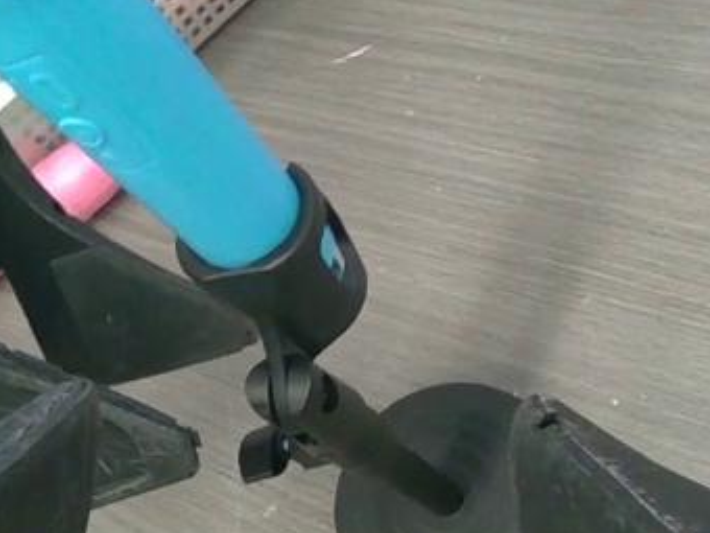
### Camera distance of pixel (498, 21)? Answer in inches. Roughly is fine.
~20 inches

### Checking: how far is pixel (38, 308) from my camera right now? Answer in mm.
~307 millimeters

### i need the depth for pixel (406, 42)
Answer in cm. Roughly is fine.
~53 centimeters

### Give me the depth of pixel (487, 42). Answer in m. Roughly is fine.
~0.51 meters

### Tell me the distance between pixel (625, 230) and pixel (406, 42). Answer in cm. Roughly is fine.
~18 centimeters

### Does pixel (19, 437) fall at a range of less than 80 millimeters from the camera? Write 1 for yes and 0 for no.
0

